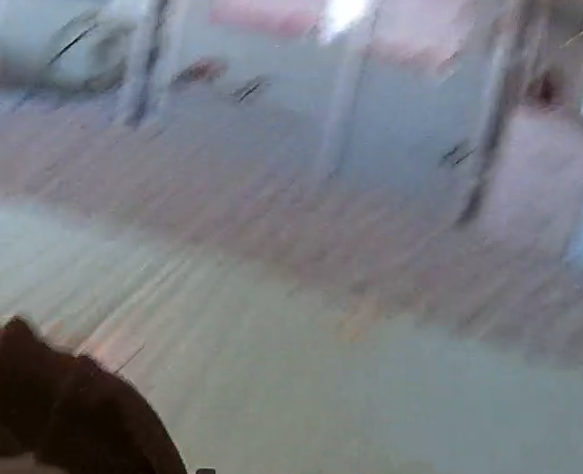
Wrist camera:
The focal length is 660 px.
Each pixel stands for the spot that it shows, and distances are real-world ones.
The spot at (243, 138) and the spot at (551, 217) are 121 cm apart.
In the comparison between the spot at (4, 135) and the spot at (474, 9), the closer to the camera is the spot at (4, 135).
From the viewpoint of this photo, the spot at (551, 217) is 240 cm away.
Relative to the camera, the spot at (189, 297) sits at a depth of 79 cm.
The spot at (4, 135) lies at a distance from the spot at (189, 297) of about 85 cm.
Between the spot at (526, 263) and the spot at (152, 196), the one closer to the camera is the spot at (152, 196).
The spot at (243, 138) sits 252 cm from the camera.
